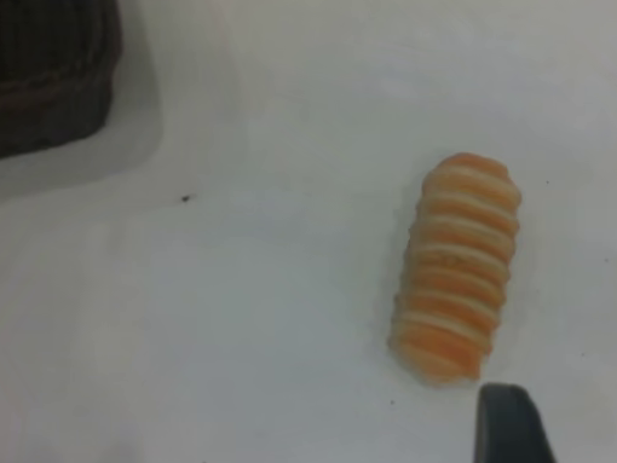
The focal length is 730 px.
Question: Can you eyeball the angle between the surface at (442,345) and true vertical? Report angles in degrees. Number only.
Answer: 75

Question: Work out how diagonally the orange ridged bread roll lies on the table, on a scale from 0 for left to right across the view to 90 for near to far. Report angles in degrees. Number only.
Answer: 76

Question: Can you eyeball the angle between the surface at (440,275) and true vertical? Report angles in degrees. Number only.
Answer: 79

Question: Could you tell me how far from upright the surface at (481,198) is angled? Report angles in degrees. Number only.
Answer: 79

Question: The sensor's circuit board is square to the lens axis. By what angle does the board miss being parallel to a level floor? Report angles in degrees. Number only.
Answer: 27

